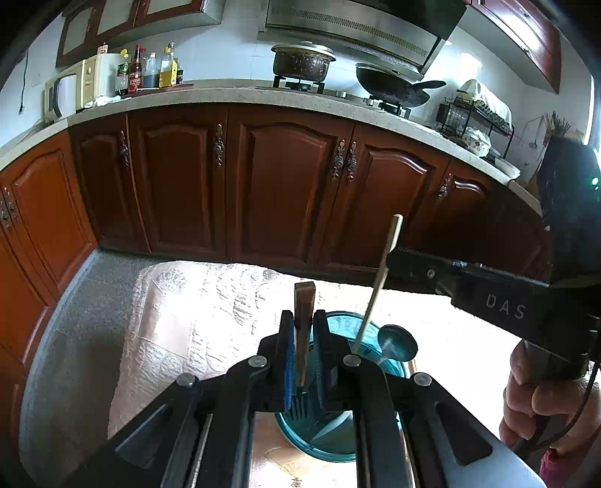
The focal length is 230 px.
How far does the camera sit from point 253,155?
70.3 centimetres

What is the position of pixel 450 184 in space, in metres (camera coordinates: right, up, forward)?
(0.607, 0.296, 0.752)

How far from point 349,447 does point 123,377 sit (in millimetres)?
290

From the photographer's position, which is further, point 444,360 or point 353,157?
point 353,157

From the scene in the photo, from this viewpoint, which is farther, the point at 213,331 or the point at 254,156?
the point at 254,156

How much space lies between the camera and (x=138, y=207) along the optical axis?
0.797 meters

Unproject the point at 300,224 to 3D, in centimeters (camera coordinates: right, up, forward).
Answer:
(0.2, 13.0, 89.4)

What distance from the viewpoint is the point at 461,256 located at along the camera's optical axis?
100.6cm

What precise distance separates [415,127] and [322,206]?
0.452 metres

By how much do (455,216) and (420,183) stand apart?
26.4cm

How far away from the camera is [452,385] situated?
27.6cm

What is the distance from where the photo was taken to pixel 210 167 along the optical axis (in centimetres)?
72.0

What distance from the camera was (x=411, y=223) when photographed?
34.73 inches

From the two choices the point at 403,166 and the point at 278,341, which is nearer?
the point at 278,341

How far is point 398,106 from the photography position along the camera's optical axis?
0.765m

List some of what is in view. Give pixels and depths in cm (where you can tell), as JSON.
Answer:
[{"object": "microwave", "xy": [71, 92]}, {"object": "wok", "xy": [390, 83], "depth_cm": 64.6}, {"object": "teal see-through cup", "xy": [327, 435]}, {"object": "white lace cloth", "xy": [195, 300]}, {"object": "metal spoon", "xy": [397, 341], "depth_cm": 16.6}, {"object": "pale chopstick", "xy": [379, 273]}]

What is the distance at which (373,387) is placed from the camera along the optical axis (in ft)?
0.208

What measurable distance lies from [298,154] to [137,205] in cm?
70.8
